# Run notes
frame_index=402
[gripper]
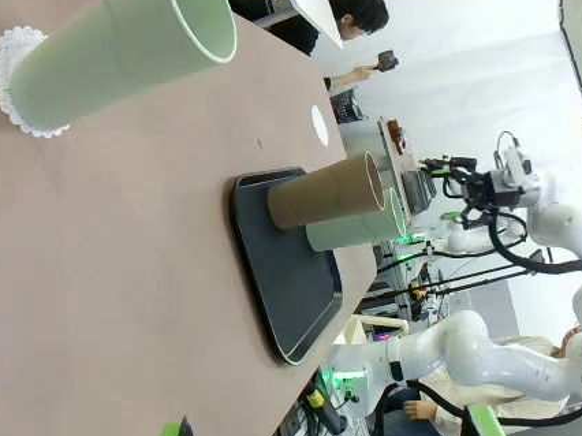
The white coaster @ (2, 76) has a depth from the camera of 12.5 inches.
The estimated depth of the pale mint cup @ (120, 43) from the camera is 11.1 inches.
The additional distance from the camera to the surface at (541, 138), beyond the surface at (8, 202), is 110.8 inches.
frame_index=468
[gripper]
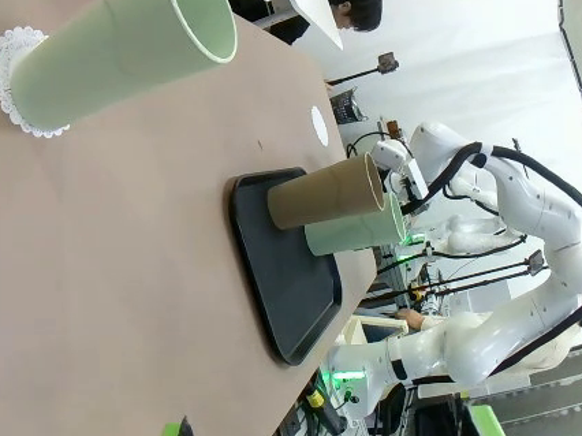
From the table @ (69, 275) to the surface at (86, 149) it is 4.4 inches.
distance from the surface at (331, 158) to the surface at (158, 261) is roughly 29.2 inches
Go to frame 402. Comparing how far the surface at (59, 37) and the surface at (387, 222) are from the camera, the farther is the surface at (387, 222).
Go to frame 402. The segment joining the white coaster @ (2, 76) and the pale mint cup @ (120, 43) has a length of 4.6 inches.
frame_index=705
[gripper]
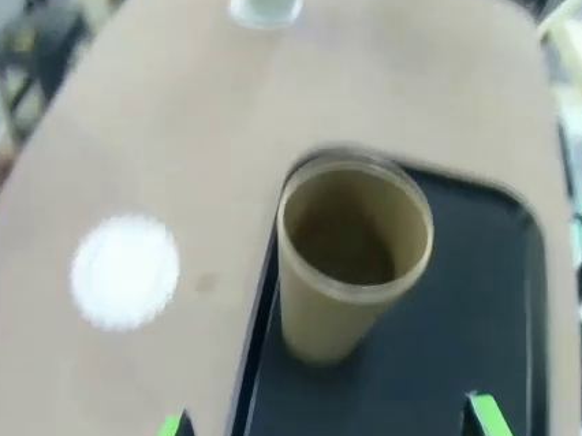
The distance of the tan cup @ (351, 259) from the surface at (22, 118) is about 61.1 inches.
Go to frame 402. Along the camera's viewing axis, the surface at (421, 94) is 124.5 inches out.
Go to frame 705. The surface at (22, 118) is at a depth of 59.6 inches.
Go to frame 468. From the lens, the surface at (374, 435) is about 55.2 inches away.
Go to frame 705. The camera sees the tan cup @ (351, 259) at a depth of 14.2 inches.
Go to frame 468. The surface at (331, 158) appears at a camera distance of 44.9 inches.
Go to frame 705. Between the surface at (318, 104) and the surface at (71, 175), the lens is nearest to the surface at (71, 175).
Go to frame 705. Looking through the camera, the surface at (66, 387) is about 14.1 inches away.
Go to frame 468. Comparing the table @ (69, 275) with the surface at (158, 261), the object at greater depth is the surface at (158, 261).
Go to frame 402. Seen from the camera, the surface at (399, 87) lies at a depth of 125.0 inches.
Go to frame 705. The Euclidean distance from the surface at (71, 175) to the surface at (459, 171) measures 15.7 inches.
